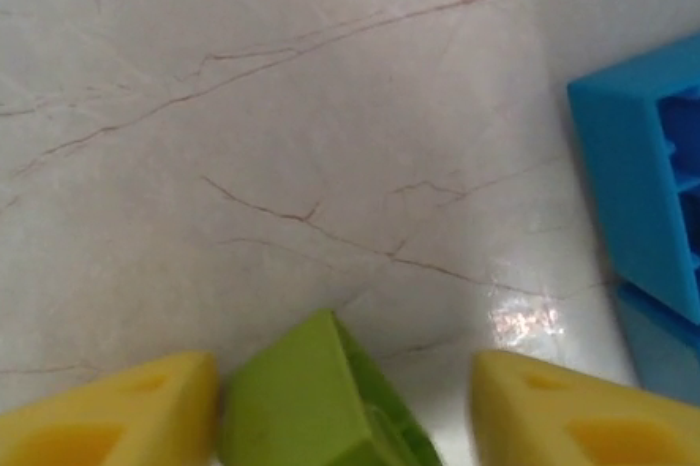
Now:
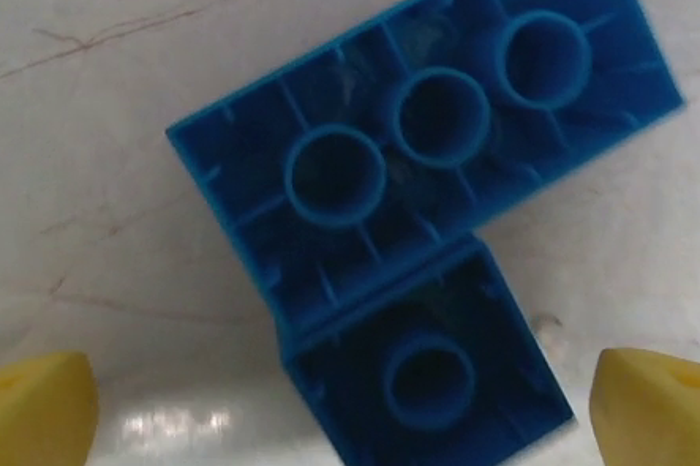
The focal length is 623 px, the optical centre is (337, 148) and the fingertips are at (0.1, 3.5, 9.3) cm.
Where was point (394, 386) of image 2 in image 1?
out of view
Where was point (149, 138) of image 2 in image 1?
[511, 104]
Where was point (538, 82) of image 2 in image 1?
out of view
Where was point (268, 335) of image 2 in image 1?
[596, 311]
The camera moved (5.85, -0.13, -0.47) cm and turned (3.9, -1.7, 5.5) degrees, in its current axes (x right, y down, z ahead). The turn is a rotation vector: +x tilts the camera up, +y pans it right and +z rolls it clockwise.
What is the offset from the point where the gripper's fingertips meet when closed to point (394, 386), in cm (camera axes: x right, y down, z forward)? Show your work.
Match in image 1: out of view, so can't triangulate
Estimated depth: about 8.8 cm
Right of the camera = (x - centre x) * depth / focal length = (394 - 337) * 8.8 / 623 = 0.8 cm
Down from the camera = (y - centre y) * depth / focal length = (386 - 148) * 8.8 / 623 = 3.4 cm
Offset = (right, down, depth) - fingertips = (0.8, 3.4, 8.8) - (0.1, 3.5, 9.3) = (0.7, -0.1, -0.5) cm
Would closing now pinch that exact spot? yes
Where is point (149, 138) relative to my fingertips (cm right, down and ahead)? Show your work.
Match in image 1: (511, 104)
Lens distortion: small
With the camera's turn undone = (511, 104) rotated by (-3.9, 1.7, -5.5) degrees = (527, 129)
Shift in x = 527 - 149 = 378 px
Pixels from centre = 527 - 337 = 190 px
Depth = (focal length * move right - pixels from centre * move ahead) / shift = (623 * 5.85 - 190 * (-0.47)) / 378 = (3644.55 - (-89.3)) / 378 = 3733.85 / 378 = 9.9 cm
Right of the camera = (x - centre x) * depth / focal length = (149 - 337) * 9.9 / 623 = -3.0 cm
Down from the camera = (y - centre y) * depth / focal length = (138 - 148) * 9.9 / 623 = -0.2 cm
Offset = (right, down, depth) - fingertips = (-3.0, -0.2, 9.9) - (0.1, 3.5, 9.3) = (-3.1, -3.7, 0.6) cm
Would closing now pinch that exact spot? no
